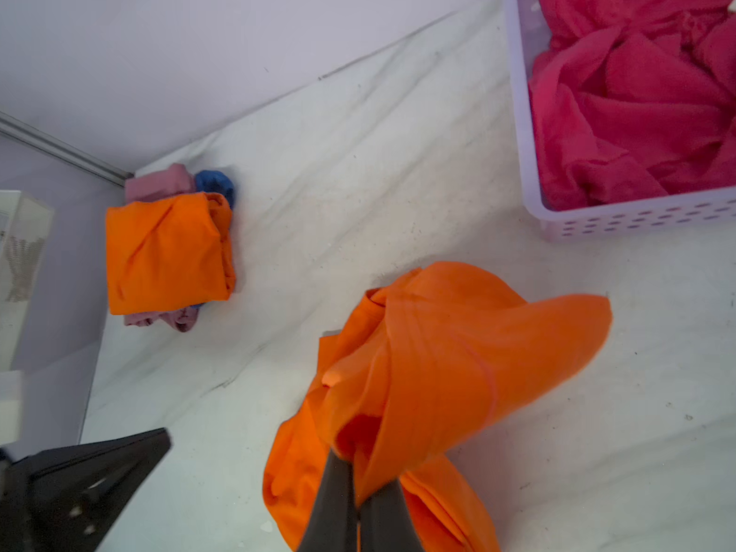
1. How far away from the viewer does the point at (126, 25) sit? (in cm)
41.3
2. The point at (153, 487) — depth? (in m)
0.465
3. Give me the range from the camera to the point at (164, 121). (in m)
0.584
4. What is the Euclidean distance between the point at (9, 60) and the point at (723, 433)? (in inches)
36.8
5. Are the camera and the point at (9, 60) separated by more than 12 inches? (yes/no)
yes
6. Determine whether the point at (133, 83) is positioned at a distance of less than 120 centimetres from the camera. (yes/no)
yes
